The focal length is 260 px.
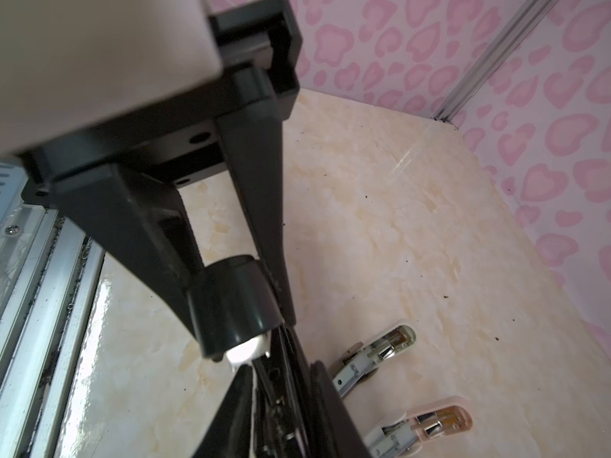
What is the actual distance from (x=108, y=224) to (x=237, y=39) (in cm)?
6.7

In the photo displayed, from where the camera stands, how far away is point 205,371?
227 millimetres

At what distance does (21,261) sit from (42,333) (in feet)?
0.226

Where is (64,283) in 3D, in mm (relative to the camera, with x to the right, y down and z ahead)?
(-226, 47, 217)

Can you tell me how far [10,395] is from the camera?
0.171 m

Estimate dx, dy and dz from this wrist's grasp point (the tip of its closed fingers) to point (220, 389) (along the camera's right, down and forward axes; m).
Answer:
(-0.067, 0.085, 0.131)

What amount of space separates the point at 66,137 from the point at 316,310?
0.271 m

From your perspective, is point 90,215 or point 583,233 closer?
point 90,215

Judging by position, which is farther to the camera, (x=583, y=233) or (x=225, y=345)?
(x=583, y=233)

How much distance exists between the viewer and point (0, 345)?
0.180 m

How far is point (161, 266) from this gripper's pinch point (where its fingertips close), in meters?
0.055

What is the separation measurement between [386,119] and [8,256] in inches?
25.54

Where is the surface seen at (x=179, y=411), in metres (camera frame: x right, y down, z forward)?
(-0.107, 0.144, 0.205)

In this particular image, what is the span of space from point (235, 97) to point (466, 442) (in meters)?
0.378

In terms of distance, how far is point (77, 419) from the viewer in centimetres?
17.9

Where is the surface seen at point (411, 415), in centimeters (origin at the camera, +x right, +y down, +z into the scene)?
(9.7, 16.3, 25.0)

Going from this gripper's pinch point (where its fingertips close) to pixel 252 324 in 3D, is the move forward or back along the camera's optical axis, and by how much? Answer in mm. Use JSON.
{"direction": "back", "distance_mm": 21}

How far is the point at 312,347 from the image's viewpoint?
0.905 ft

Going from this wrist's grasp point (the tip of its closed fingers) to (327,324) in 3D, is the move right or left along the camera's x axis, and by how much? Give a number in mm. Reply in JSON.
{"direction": "right", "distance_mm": 34}

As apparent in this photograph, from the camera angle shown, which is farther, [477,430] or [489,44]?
[489,44]

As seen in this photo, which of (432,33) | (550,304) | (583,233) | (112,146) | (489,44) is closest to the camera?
(112,146)

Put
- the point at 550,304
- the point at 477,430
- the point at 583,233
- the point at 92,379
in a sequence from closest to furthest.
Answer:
the point at 92,379
the point at 477,430
the point at 550,304
the point at 583,233

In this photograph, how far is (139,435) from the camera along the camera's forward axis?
0.618 feet

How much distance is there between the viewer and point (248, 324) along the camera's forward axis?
72 mm

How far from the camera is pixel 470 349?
35.3 centimetres

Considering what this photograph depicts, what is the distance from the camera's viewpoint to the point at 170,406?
0.671ft

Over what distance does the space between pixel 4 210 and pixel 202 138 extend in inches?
11.68
